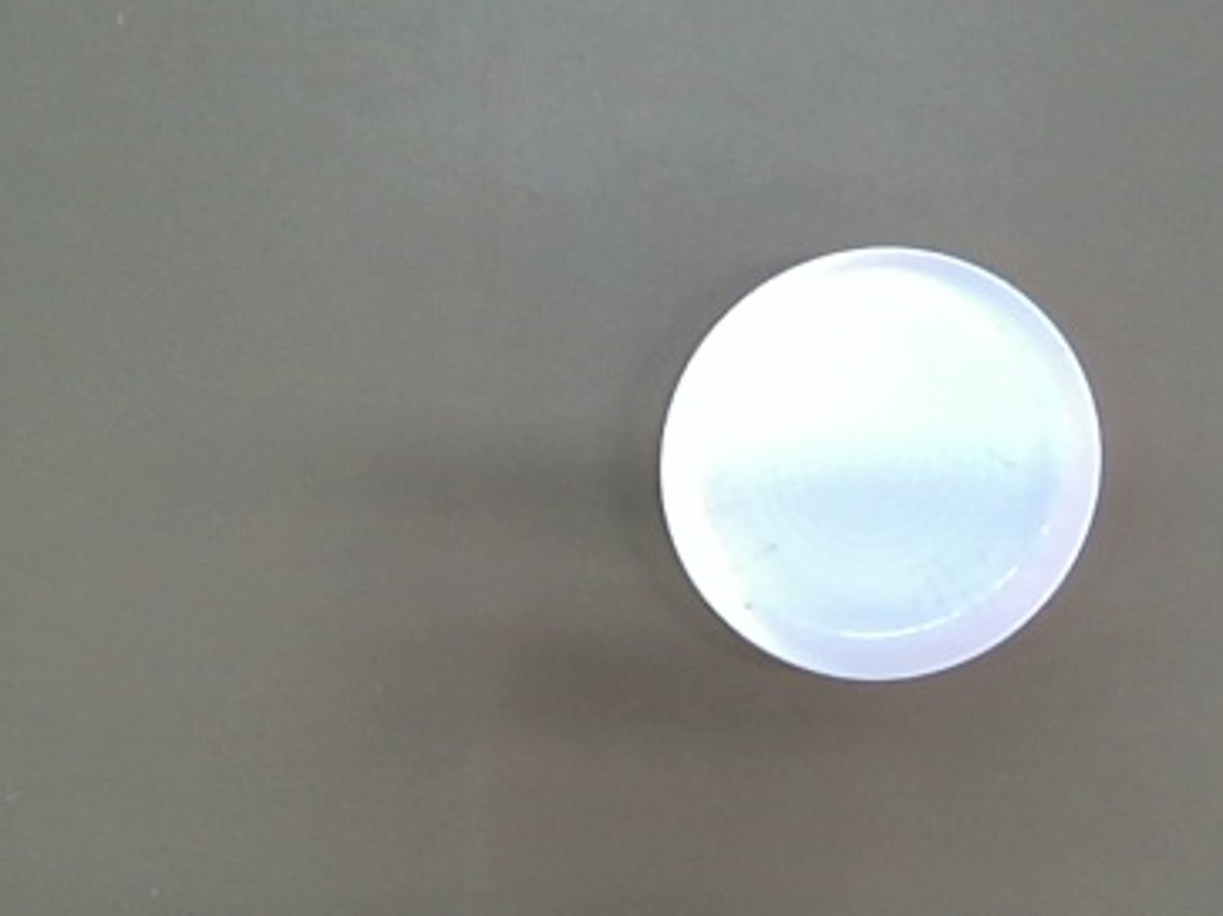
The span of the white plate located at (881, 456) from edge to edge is 185 mm.
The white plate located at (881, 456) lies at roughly 561 mm from the camera.
